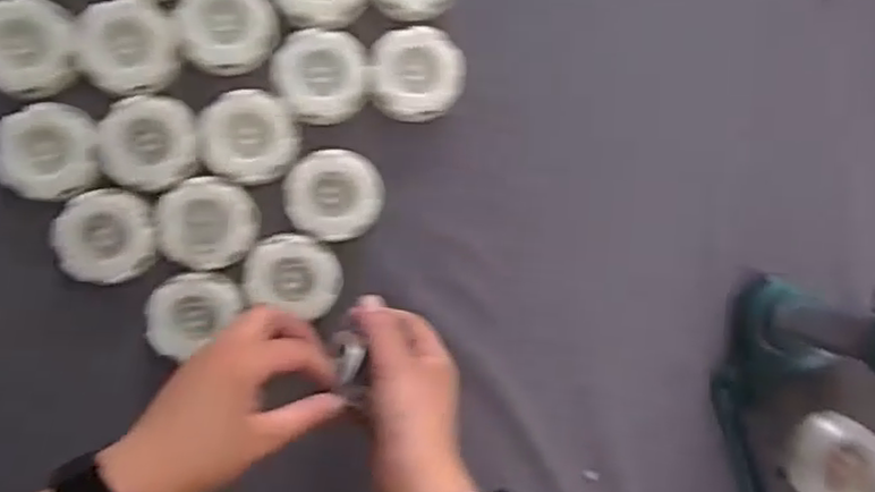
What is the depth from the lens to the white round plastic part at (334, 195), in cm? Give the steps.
Edge pixels: (283, 191), (385, 191)
Real span across the line of sight ≈ 7.5 cm
Apparent span = 385 − 283 = 102 px
Focal length ≈ 790 px
Distance from the camera = focal length × real span ÷ apparent span = 790 × 7.5 ÷ 102 = 58.1 cm
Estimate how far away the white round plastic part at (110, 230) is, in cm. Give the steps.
Edge pixels: (50, 236), (155, 236)
Real span across the line of sight ≈ 7.6 cm
Apparent span = 155 − 50 = 105 px
Distance from the camera = focal length × real span ÷ apparent span = 790 × 7.6 ÷ 105 = 57.2 cm
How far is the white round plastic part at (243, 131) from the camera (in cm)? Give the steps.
Edge pixels: (199, 137), (301, 137)
Real span across the line of sight ≈ 7.6 cm
Apparent span = 301 − 199 = 102 px
Distance from the camera = focal length × real span ÷ apparent span = 790 × 7.6 ÷ 102 = 58.9 cm
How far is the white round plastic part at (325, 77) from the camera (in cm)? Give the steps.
Edge pixels: (270, 75), (367, 75)
Real span across the line of sight ≈ 7.1 cm
Apparent span = 367 − 270 = 97 px
Distance from the camera = focal length × real span ÷ apparent span = 790 × 7.1 ÷ 97 = 57.8 cm
